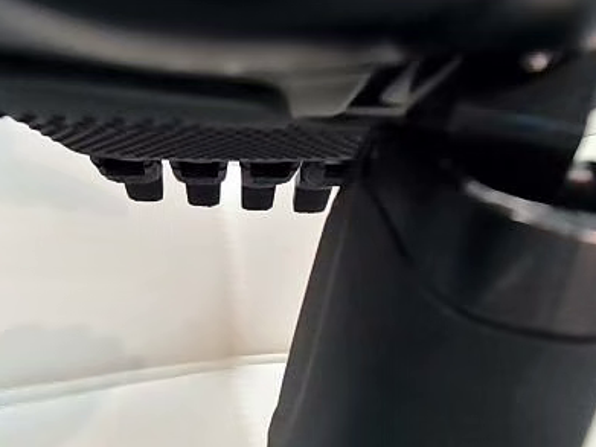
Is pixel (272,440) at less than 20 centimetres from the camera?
yep

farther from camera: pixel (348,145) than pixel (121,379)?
nope

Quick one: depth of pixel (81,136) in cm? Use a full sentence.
Pixel (81,136) is at a depth of 7.2 centimetres.

